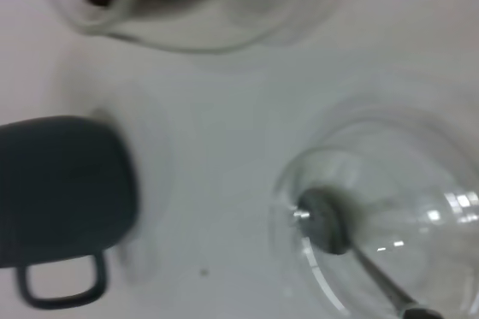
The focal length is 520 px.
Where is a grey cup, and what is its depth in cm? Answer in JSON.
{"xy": [64, 191], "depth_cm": 30.4}
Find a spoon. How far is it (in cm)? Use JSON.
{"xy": [324, 221], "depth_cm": 21.0}
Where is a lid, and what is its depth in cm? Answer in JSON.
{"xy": [457, 166], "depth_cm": 16.6}
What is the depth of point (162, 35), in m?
0.277
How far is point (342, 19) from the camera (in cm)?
18.7
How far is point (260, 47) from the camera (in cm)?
22.2
